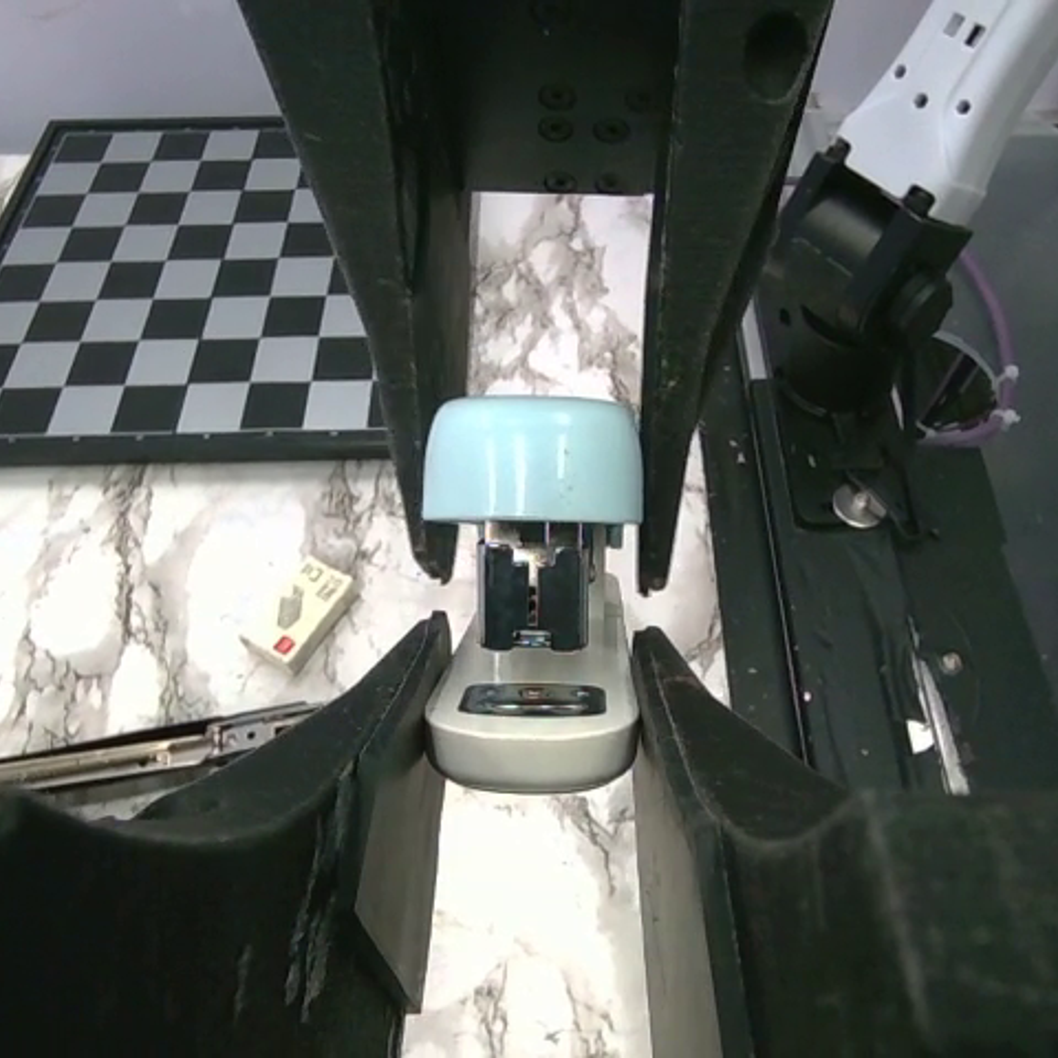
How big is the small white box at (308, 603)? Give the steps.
True span ≈ 5.6 cm
Endpoints: (265, 661), (334, 569)
Apparent span = √((334 - 265)² + (661 - 569)²) = 115 px
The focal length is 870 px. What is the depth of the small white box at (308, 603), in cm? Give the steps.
Distance = focal length · true span / apparent span = 870 · 5.6 / 115 = 42.4 cm
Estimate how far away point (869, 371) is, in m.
0.469
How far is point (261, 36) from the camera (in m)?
0.105
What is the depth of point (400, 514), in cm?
47.7
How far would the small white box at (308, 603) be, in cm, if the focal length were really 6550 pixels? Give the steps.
Distance = focal length · true span / apparent span = 6550 · 5.6 / 115 = 319.0 cm
